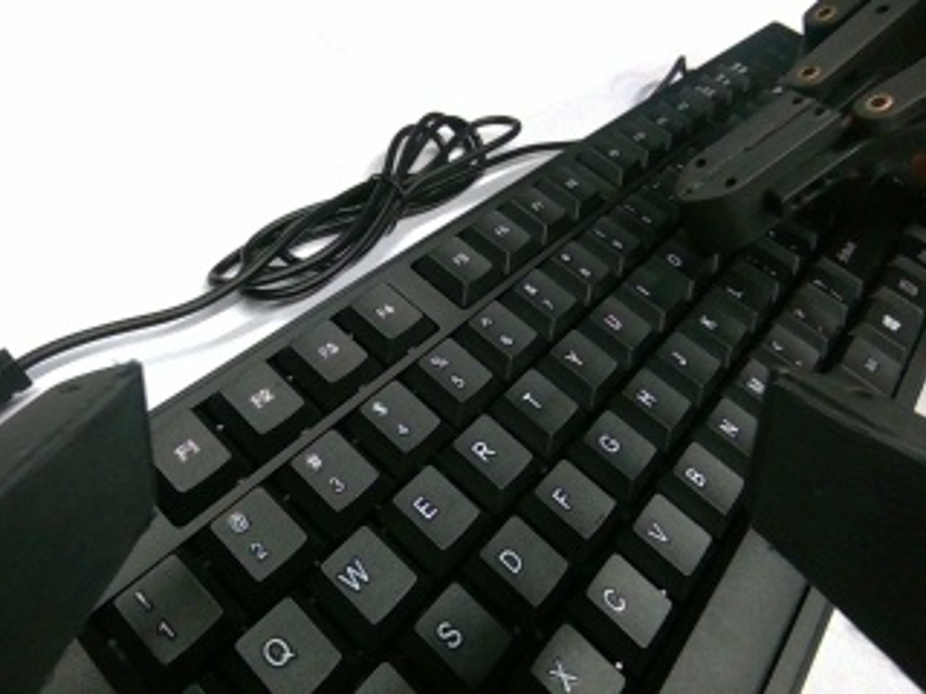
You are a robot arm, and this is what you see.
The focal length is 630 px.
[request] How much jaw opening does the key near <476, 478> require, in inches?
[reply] 0.6
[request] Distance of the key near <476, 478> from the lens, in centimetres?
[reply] 13.2
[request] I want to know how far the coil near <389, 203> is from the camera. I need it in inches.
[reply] 7.7
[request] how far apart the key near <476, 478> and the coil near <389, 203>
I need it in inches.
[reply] 3.8
